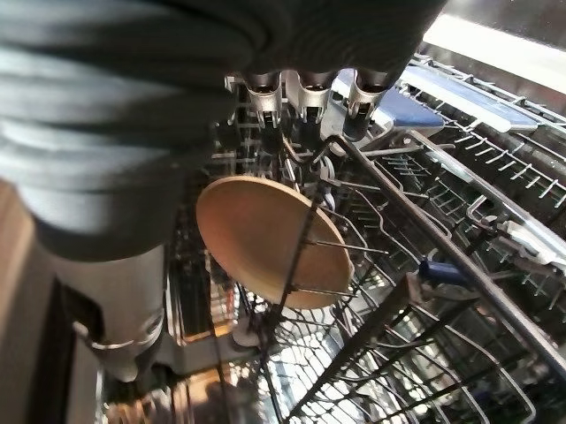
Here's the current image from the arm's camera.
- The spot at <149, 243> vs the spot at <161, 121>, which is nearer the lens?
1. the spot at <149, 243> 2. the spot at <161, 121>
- 2. the spot at <161, 121>
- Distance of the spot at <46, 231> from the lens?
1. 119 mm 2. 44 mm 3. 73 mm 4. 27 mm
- 3. 73 mm
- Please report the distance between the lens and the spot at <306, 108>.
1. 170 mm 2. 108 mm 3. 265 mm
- 1. 170 mm
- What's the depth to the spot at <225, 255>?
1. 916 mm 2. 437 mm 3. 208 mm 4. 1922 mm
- 2. 437 mm
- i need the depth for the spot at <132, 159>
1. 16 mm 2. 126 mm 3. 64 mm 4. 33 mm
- 3. 64 mm
